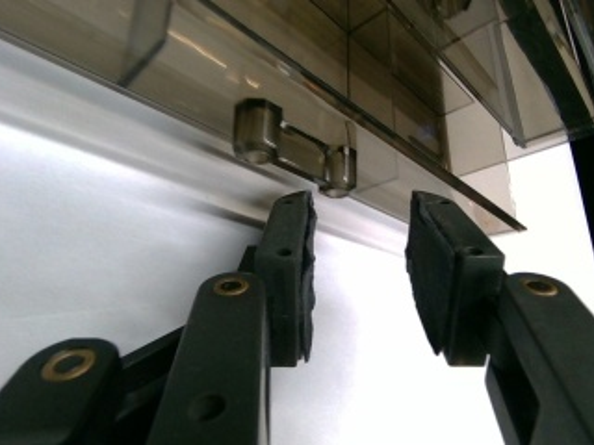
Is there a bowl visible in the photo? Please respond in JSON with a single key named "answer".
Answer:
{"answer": "no"}
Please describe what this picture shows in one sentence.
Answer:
Two black gripper fingers are positioned before a transparent, brownish-tinted drawer unit with a small clear handle, above a white surface.
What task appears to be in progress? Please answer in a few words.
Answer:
Reaching for a drawer handle.
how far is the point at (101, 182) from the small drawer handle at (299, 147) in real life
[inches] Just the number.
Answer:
1.5
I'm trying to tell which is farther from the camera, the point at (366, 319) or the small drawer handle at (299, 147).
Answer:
point at (366, 319)
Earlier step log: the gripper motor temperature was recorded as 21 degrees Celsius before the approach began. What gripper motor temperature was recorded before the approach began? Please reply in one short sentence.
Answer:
The recorded gripper motor temperature was 21 degrees Celsius.
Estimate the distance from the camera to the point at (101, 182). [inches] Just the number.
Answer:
3.1
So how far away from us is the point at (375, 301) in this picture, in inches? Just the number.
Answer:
5.1
